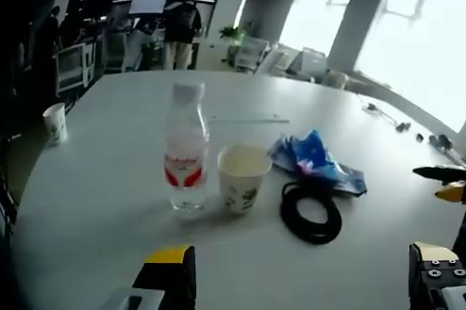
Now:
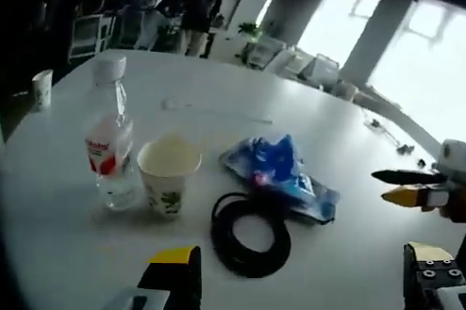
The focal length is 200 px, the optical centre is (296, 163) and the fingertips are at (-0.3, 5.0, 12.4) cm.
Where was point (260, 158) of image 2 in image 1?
[297, 153]
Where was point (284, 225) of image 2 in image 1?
[332, 201]
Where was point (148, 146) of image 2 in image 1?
[223, 154]
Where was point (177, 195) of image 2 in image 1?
[256, 191]
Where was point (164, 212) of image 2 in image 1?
[241, 209]
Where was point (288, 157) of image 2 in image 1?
[319, 148]
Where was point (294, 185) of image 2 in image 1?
[333, 168]
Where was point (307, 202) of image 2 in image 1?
[342, 181]
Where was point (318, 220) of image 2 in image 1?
[354, 193]
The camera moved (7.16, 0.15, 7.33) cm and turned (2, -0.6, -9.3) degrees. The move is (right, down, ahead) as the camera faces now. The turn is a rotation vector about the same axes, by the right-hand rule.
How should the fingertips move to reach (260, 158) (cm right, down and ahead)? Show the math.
Match in image 1: (297, 153)
Lens distortion: small
With the camera's turn undone = (297, 153) rotated by (-2, 0.6, 9.3) degrees = (300, 160)
Parallax in x = 300 - 260 = 40 px
Pixels from centre = 300 - 296 = 4 px
Depth = (focal length * move right - pixels from centre * move ahead) / parallax = (200 * 7.16 - 4 * 7.33) / 40 = (1432 - 29.32) / 40 = 1402.68 / 40 = 35.1 cm
Right of the camera = (x - centre x) * depth / focal length = (260 - 296) * 35.1 / 200 = -6.3 cm
Down from the camera = (y - centre y) * depth / focal length = (158 - 163) * 35.1 / 200 = -0.9 cm
From the fingertips = (right, down, depth) - fingertips = (-6.3, -0.9, 35.1) - (-0.3, 5.0, 12.4) = (-6.0, -5.9, 22.7) cm
Would closing now pinch that exact spot? no
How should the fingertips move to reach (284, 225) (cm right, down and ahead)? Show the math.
Match in image 1: (332, 201)
Lens distortion: small
With the camera's turn undone = (332, 201) rotated by (-2, 0.6, 9.3) degrees = (327, 214)
Parallax in x = 327 - 284 = 43 px
Pixels from centre = 327 - 296 = 31 px
Depth = (focal length * move right - pixels from centre * move ahead) / parallax = (200 * 7.16 - 31 * 7.33) / 43 = (1432 - 227.23) / 43 = 1204.77 / 43 = 28.0 cm
Right of the camera ≈ -1.8 cm
Down from the camera ≈ 9.0 cm
From the fingertips = (right, down, depth) - fingertips = (-1.8, 9.0, 28.0) - (-0.3, 5.0, 12.4) = (-1.5, 4.0, 15.6) cm
Would closing now pinch that exact spot? no
